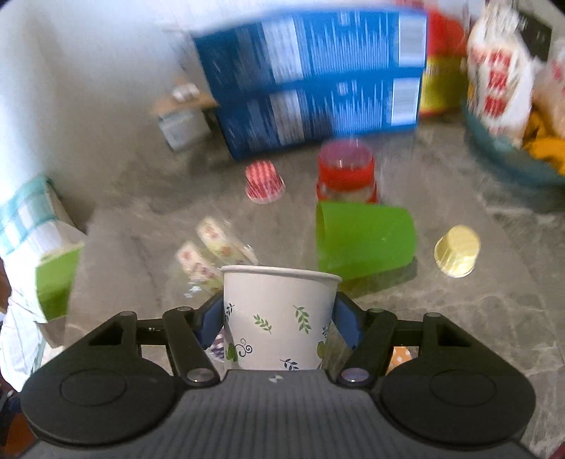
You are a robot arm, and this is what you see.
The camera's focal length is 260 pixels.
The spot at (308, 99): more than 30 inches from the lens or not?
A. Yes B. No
B

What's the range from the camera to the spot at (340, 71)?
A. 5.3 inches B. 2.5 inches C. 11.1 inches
C

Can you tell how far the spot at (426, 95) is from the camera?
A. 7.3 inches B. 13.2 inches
B

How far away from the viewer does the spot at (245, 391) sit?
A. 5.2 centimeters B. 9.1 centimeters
A

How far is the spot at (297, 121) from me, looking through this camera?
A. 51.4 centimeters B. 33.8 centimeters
B

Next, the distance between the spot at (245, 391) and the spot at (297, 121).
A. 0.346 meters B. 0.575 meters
A

